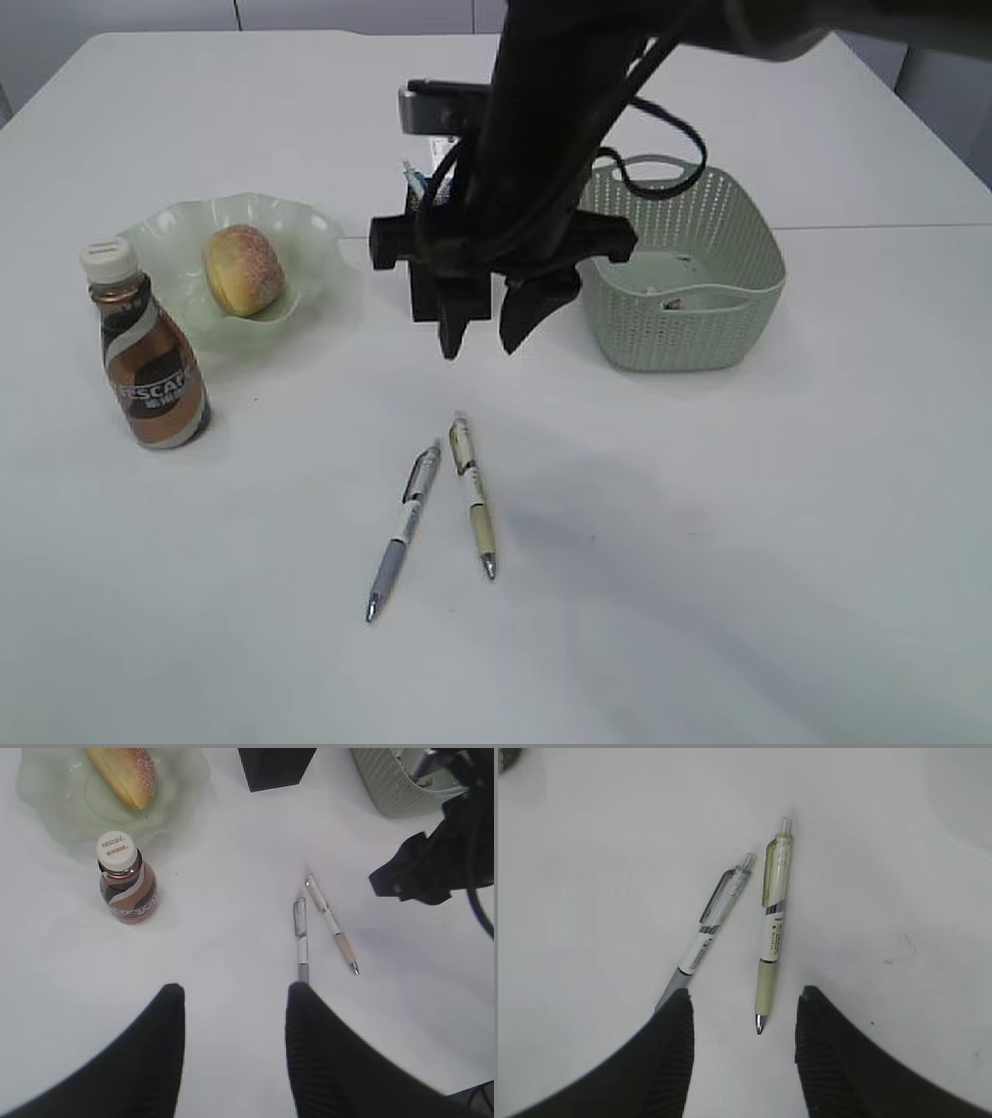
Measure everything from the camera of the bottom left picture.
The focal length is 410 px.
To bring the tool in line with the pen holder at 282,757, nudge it right.
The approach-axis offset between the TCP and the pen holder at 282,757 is 422 mm.
